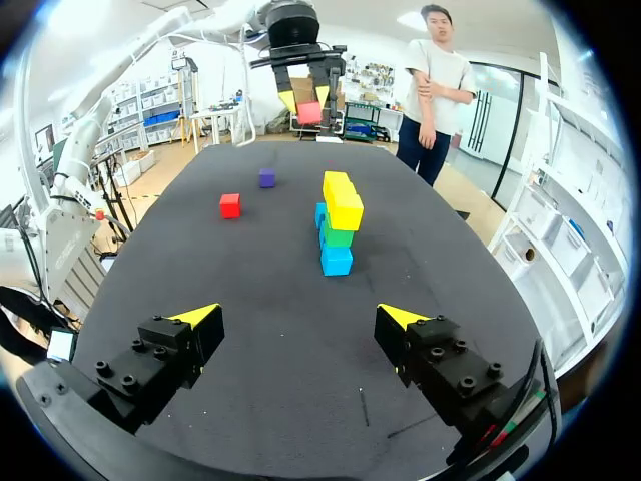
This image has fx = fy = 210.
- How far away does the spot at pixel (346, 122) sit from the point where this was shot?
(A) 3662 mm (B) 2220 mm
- (A) 3662 mm
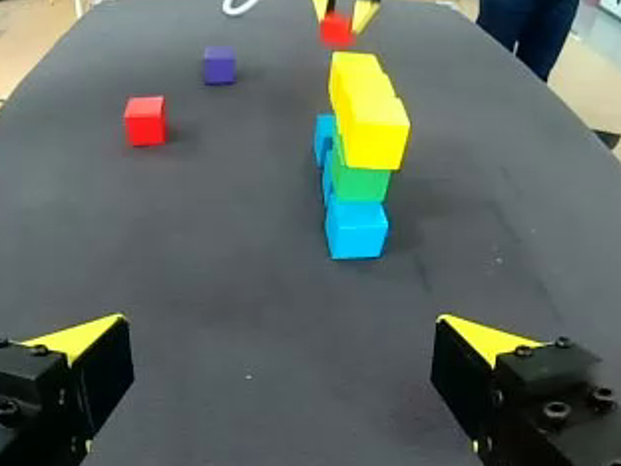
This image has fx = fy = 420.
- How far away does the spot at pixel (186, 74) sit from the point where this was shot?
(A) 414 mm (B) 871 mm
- (A) 414 mm
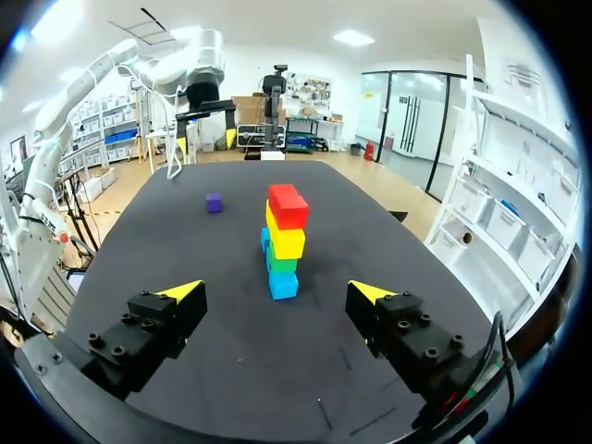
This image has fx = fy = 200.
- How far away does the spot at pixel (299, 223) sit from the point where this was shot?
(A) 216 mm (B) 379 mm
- (A) 216 mm
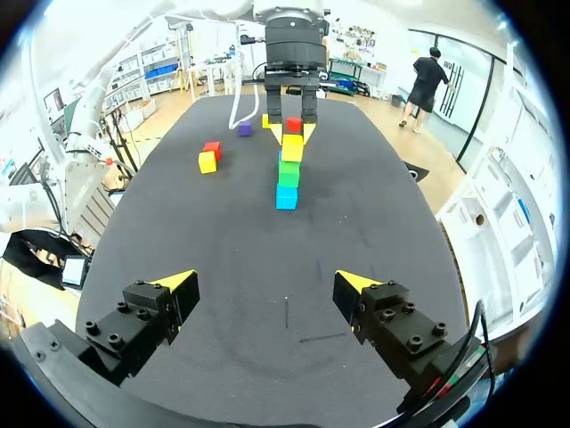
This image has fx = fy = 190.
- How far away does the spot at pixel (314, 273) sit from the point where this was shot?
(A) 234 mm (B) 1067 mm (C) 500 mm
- (A) 234 mm
